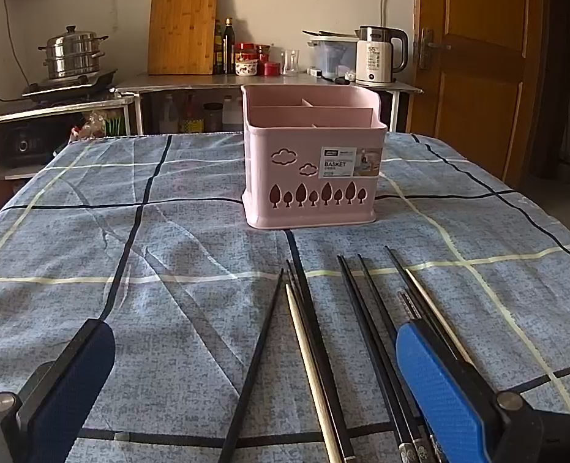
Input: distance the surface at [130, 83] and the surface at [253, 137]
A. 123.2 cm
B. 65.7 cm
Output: A
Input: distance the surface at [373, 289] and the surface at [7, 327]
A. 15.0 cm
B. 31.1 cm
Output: B
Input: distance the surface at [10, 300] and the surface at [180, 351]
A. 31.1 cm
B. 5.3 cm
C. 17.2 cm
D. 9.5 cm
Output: C
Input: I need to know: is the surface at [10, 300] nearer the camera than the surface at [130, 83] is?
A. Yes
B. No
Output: A
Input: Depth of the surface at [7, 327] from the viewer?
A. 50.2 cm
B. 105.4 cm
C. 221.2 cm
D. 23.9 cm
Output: D
